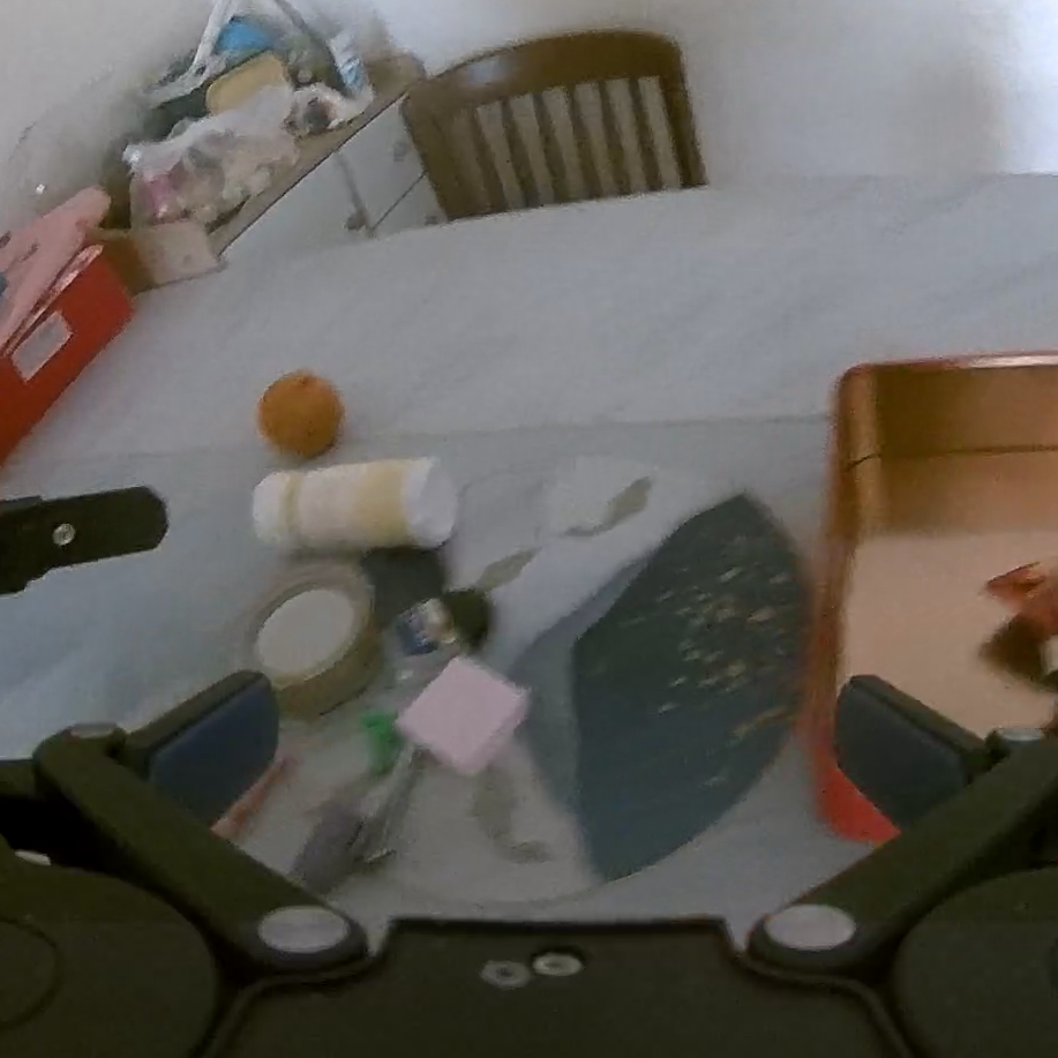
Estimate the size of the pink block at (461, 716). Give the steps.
Real size: about 4.4 cm
Endpoints: (433, 758), (494, 671)
Size in the image = sqrt((494 - 433)^2 + (758 - 671)^2) = 106 px
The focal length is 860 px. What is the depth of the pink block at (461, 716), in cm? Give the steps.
Distance = focal length * real size / size in the image = 860 * 4.4 / 106 = 35.7 cm
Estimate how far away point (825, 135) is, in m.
1.18
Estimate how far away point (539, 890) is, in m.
0.28
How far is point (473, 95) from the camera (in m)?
1.22
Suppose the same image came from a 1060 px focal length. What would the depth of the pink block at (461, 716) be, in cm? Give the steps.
Distance = focal length * real size / size in the image = 1060 * 4.4 / 106 = 44.0 cm
